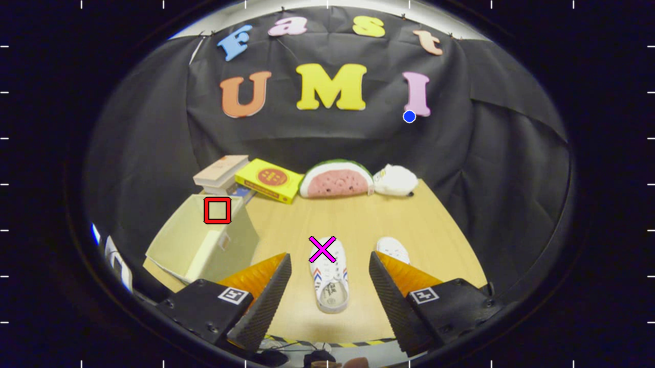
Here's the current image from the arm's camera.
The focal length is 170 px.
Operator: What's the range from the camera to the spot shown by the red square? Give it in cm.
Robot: Looks like 38.2 centimetres.
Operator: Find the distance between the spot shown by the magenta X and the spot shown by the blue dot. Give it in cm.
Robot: Roughly 84.6 centimetres.
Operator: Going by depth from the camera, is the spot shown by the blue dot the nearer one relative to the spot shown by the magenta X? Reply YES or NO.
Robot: NO
